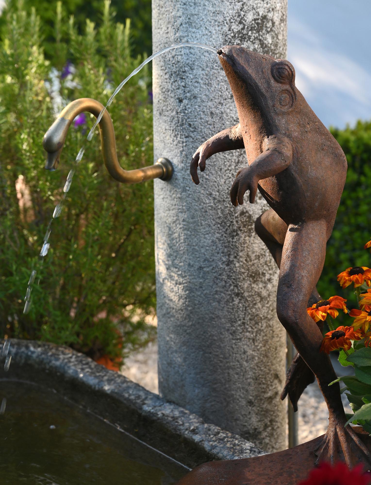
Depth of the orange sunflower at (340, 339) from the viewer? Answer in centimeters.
The orange sunflower at (340, 339) sits about 112 cm away.
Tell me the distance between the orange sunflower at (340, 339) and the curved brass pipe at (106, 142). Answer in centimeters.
About 59 cm.
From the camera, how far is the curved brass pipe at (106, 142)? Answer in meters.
1.44 m, roughly.
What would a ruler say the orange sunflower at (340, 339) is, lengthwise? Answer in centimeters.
I'd guess 6 cm.
